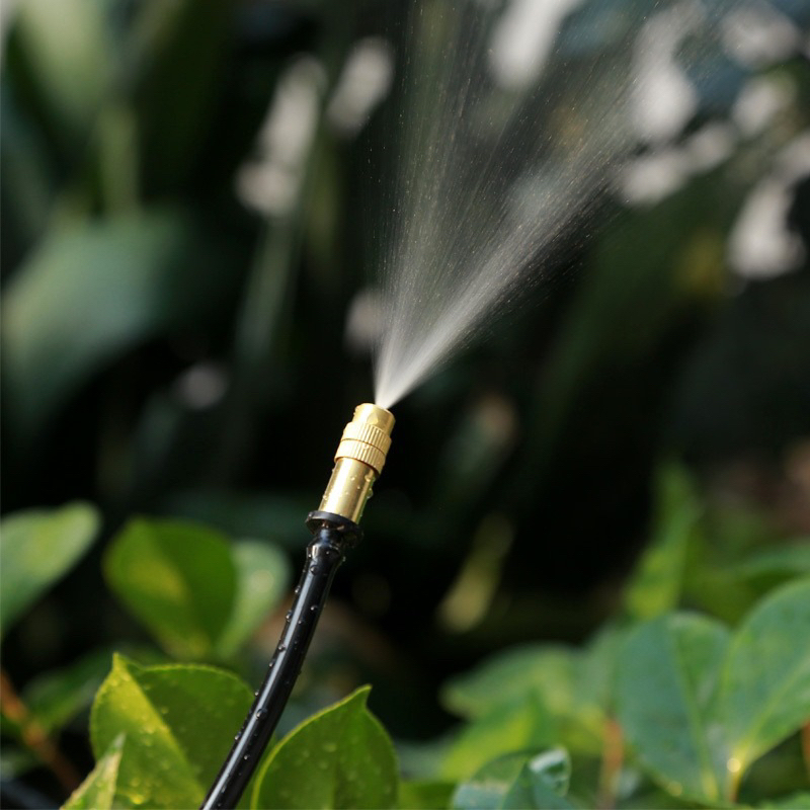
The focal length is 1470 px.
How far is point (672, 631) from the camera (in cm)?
41.7
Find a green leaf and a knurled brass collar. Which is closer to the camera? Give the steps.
Green leaf: pixel (675, 703), depth ≈ 40.4 cm
Knurled brass collar: pixel (368, 436), depth ≈ 33.6 cm
Depths: 33.6 < 40.4
Answer: knurled brass collar
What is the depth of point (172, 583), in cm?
49.5
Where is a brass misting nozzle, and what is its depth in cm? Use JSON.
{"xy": [358, 462], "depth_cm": 33.6}
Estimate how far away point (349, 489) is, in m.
0.335
